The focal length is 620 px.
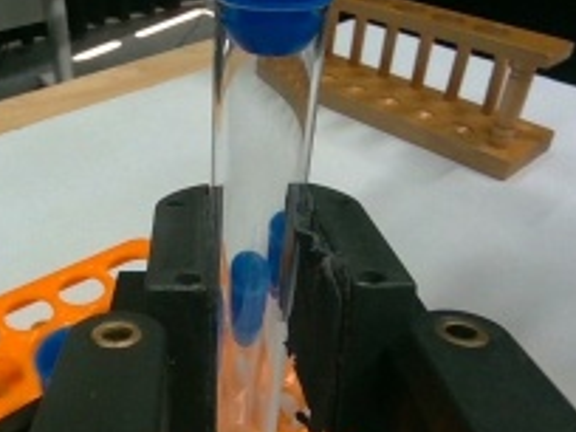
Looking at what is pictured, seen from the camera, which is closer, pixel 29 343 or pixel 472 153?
pixel 29 343

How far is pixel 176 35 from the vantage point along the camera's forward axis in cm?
242.8

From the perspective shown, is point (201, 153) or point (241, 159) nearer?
point (241, 159)

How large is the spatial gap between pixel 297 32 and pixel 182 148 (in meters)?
0.371

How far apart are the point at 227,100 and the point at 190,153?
1.180 feet

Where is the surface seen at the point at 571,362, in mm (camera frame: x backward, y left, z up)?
(-297, -126, -66)

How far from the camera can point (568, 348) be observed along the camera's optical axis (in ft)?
1.000

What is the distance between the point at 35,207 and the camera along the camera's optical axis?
35.5 cm

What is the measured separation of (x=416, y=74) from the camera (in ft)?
1.642

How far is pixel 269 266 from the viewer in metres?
0.081

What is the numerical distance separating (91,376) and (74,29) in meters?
2.525

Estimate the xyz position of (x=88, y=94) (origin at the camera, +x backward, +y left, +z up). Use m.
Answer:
(-0.537, 0.181, 0.110)

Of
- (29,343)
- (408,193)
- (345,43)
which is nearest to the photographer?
(29,343)

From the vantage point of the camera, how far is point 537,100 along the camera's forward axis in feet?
1.772

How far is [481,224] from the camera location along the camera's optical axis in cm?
38.3

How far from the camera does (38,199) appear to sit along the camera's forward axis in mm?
363

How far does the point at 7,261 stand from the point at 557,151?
38.0cm
